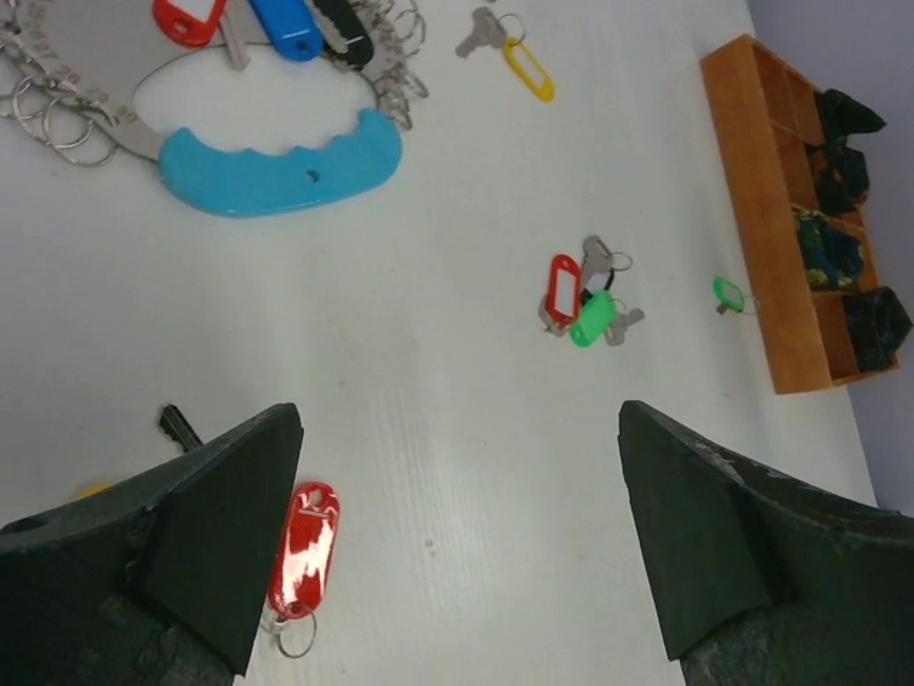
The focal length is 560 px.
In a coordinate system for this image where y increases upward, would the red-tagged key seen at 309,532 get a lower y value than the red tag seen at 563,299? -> Yes.
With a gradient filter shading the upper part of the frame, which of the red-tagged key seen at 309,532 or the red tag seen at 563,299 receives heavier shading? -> The red tag.
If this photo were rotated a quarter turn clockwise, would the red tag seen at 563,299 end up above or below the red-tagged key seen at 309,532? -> Below.
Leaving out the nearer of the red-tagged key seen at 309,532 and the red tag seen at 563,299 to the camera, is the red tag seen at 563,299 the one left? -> Yes.
